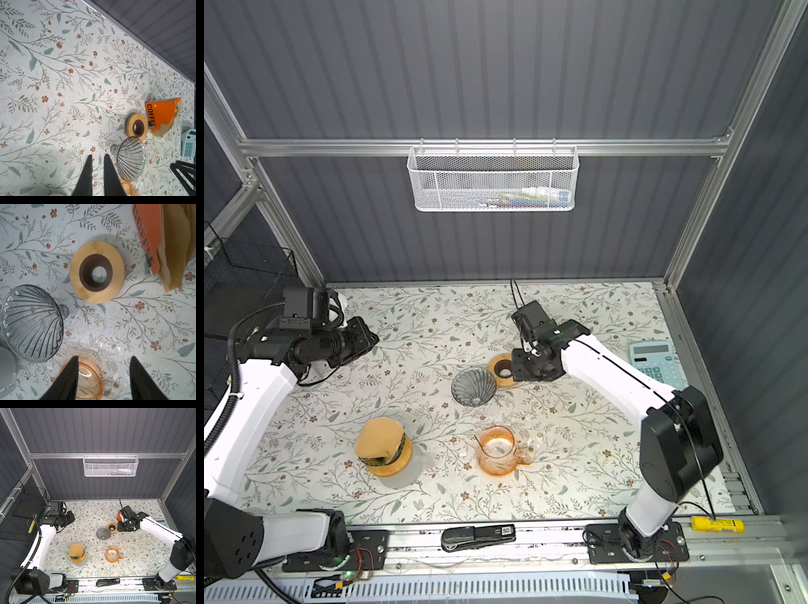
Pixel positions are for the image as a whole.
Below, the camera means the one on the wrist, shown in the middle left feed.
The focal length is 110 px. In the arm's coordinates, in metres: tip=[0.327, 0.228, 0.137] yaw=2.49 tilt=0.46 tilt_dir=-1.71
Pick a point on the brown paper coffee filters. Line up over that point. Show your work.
Brown paper coffee filters: pixel (178, 246)
Spot straight below the gripper: (118, 322)
Offset right in the picture ~ 0.067 m
Offset up in the picture ~ 0.098 m
Picture right, in the arm's axes = (cos(yaw), sin(yaw)) = (cos(2.49), sin(2.49)) = (-0.795, 0.606)
Picture up, in the arm's axes = (-sin(yaw), cos(yaw)) = (-0.606, -0.795)
Move = offset right * picture right + offset up * picture up = 0.067 * (-0.795, 0.606) + 0.098 * (-0.606, -0.795) = (-0.113, -0.037) m
Target = tip + move = (0.327, 0.228) + (-0.113, -0.037) = (0.214, 0.191) m
Distance to move = sqrt((-0.113)**2 + (-0.037)**2) = 0.119 m
Already lined up (within 0.02 m)? 0.119 >= 0.02, so no
